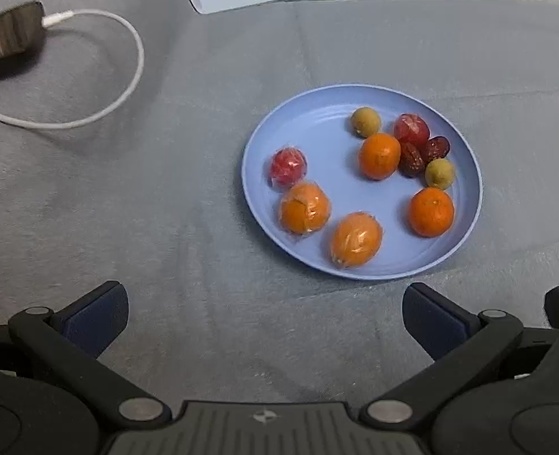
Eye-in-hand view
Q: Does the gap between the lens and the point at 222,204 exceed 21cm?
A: yes
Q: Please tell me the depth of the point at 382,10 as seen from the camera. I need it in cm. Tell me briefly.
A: The camera depth at the point at 382,10 is 50.0cm.
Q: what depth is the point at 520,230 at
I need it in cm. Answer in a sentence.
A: From the viewpoint of this photo, the point at 520,230 is 32.7cm away.
